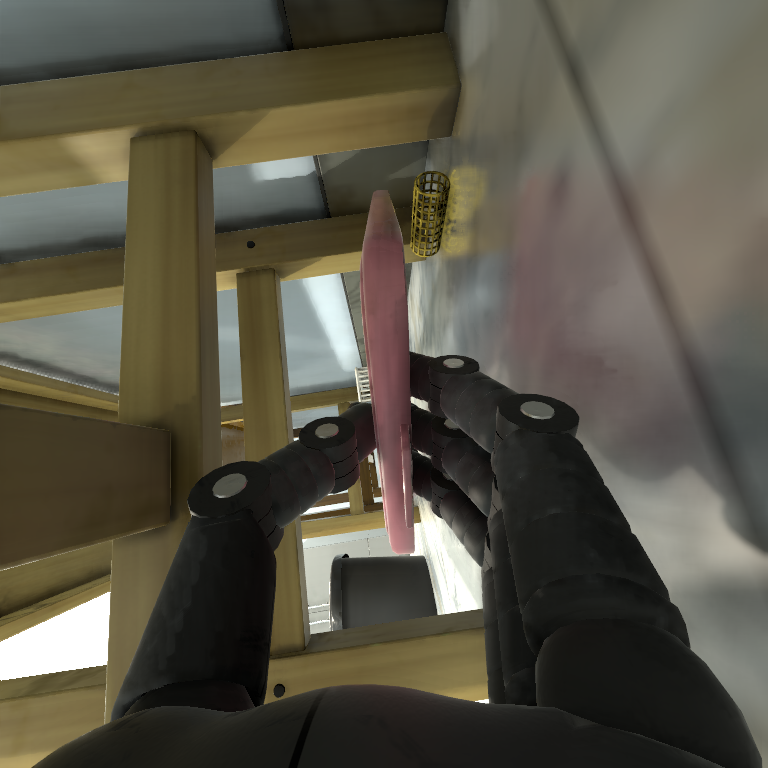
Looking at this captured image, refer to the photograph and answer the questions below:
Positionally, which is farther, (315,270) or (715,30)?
(315,270)

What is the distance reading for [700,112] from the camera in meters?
0.073

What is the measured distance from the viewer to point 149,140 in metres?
0.196

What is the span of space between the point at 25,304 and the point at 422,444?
445mm

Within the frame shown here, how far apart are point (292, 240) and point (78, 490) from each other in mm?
299

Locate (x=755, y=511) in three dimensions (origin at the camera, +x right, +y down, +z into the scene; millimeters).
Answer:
(84, 29, 74)

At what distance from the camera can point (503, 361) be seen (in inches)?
7.87

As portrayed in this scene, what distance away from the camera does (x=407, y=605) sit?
882 mm

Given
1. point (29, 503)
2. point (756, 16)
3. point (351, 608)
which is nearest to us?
point (756, 16)

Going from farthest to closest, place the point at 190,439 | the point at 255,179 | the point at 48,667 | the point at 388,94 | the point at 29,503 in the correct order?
1. the point at 48,667
2. the point at 255,179
3. the point at 388,94
4. the point at 190,439
5. the point at 29,503

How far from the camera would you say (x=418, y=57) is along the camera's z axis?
0.203 m

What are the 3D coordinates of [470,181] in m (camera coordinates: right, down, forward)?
(0.056, -0.130, 0.209)

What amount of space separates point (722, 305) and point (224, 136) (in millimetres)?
259

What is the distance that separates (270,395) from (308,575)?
2379 millimetres

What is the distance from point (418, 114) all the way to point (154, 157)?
0.539 ft

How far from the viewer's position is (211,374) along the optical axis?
172 millimetres

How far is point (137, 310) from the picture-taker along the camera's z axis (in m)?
0.169

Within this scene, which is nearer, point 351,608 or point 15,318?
point 15,318

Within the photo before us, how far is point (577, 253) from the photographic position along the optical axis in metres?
0.119

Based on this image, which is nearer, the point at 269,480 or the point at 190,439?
the point at 269,480

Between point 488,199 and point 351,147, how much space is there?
0.353 ft

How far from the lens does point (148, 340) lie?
0.165 meters

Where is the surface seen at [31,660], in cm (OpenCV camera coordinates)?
(-244.0, 191.4, 225.4)
